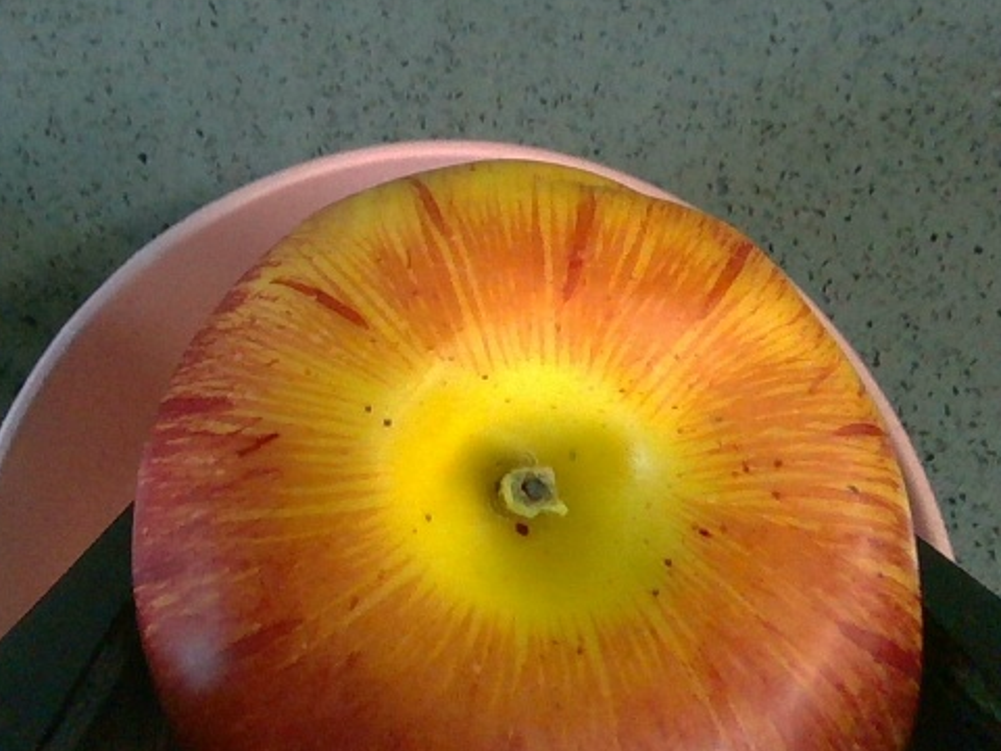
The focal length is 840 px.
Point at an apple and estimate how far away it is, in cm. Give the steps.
Position in the image: (520, 476)
Edges: (142, 464), (895, 464)
Size in pixels = 895 - 142 = 753 px
Actual size: about 6.3 cm
Distance = focal length * actual size / size in pixels = 840 * 6.3 / 753 = 7.0 cm
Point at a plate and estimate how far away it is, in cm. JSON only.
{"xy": [61, 466], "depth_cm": 11.6}
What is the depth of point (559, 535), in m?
0.07
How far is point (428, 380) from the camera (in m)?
0.07
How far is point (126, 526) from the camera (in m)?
0.08
